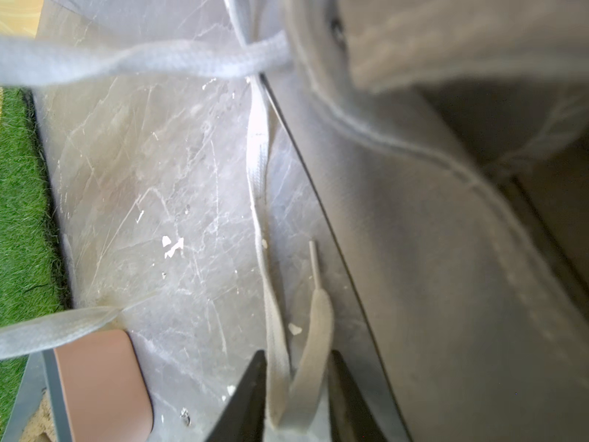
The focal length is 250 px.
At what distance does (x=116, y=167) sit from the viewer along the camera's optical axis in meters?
0.203

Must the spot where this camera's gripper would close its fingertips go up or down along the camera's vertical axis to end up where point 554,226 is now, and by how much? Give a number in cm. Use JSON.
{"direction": "up", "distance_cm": 5.0}

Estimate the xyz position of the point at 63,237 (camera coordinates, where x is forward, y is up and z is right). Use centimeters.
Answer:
(26.9, -1.7, -25.2)

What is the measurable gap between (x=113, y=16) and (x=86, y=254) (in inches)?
7.77

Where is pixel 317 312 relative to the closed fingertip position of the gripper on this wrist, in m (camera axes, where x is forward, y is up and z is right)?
(0.006, 0.017, 0.009)

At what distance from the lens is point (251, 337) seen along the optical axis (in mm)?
124

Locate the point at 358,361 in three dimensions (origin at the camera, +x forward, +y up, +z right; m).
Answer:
(0.095, -0.050, 0.024)

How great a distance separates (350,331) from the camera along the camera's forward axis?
0.097 metres

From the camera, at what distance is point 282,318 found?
11.4cm

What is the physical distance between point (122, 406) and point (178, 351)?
0.171 feet

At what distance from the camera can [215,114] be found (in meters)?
0.138

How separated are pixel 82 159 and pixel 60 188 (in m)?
0.064

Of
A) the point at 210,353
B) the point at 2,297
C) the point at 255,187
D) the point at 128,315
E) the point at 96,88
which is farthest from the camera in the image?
the point at 2,297

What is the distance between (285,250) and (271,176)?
0.033 metres

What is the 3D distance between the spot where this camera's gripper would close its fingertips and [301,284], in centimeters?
2.9

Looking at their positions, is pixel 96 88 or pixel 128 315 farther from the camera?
pixel 96 88

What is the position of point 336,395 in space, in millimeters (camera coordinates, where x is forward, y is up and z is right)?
(75, -49, 13)

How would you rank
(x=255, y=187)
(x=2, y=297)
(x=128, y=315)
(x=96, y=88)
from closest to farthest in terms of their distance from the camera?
1. (x=255, y=187)
2. (x=128, y=315)
3. (x=96, y=88)
4. (x=2, y=297)

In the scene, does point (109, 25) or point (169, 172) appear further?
point (109, 25)

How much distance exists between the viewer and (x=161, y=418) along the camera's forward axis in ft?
0.548

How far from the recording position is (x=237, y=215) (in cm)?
12.9

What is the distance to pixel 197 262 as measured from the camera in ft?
0.483

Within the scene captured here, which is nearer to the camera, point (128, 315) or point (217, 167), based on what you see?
point (217, 167)

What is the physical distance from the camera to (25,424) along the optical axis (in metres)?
0.209

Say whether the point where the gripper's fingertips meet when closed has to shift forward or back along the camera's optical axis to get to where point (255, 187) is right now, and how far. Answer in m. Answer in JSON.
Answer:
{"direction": "forward", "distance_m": 0.025}

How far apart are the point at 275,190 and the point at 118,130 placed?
16.8cm

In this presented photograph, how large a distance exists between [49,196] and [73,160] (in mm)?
81
